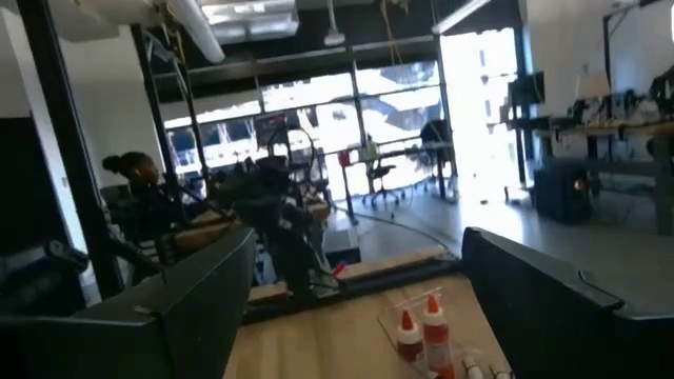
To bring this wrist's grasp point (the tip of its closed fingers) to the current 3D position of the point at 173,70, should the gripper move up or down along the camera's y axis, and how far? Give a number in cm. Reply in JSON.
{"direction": "up", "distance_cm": 77.6}

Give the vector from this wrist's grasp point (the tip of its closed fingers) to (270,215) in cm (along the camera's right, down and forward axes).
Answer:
(-12.3, 2.7, 48.5)

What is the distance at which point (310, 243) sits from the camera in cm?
74.8

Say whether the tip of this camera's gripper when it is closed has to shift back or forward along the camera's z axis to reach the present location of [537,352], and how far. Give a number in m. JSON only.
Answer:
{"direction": "back", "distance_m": 0.033}

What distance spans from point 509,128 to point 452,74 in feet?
3.485

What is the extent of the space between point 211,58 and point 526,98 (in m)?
3.884

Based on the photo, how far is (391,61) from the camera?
4686 mm

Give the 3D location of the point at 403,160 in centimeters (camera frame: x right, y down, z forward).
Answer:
(97.0, -40.4, 485.8)

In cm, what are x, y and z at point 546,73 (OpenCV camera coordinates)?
(257.7, -141.7, 415.8)

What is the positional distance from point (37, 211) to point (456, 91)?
181.82 inches

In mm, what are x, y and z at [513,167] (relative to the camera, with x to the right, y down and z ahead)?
(2300, -274, 4409)

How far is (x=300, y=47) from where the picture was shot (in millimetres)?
4555

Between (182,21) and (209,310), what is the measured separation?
3909 millimetres

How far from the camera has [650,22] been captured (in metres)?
3.085

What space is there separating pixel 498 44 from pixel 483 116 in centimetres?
96.2

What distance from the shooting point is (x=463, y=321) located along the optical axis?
60.1 centimetres

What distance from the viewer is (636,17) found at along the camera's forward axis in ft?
10.456

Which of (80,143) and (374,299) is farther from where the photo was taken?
(374,299)

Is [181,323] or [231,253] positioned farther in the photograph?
[231,253]

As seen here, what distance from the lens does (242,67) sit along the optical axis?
450.8cm

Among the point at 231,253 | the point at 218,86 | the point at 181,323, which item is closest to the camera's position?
the point at 181,323

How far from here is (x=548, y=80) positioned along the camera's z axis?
4.113m

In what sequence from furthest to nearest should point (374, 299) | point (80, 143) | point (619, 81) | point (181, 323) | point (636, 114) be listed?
point (619, 81) → point (636, 114) → point (374, 299) → point (80, 143) → point (181, 323)

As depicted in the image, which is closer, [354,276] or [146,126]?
[354,276]

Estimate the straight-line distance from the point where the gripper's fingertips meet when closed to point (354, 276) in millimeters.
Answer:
741

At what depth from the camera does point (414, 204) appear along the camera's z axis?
4.804 meters

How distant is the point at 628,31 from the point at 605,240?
2093 mm
